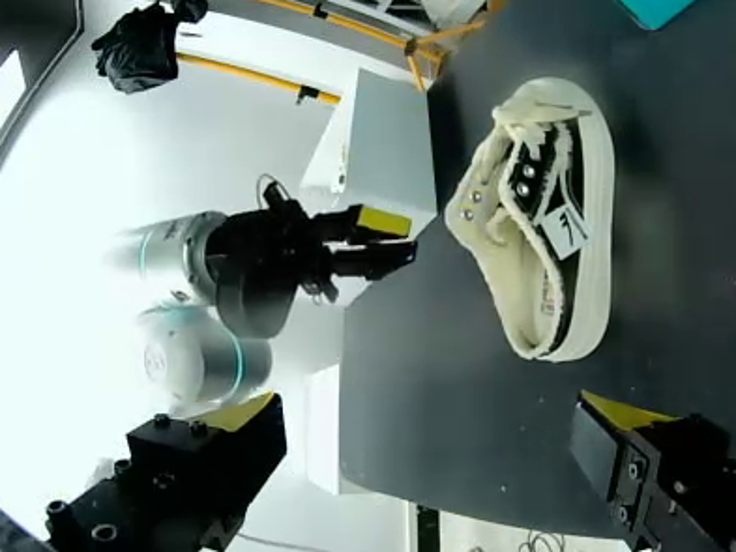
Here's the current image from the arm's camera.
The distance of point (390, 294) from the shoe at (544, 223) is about 16 inches.
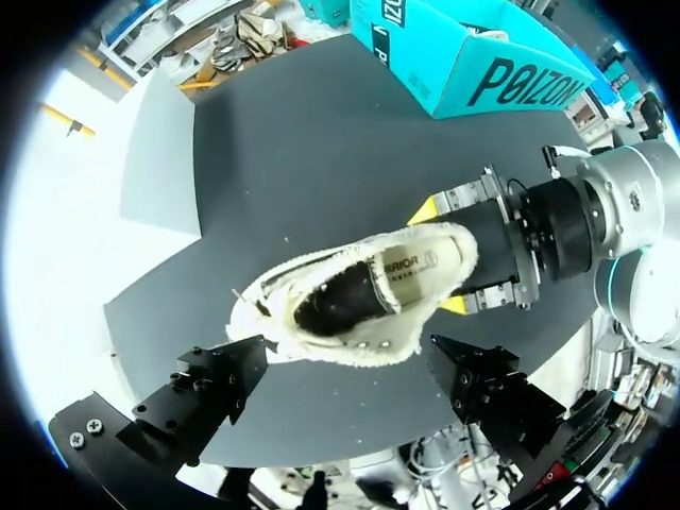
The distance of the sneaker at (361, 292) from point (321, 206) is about 5 inches.
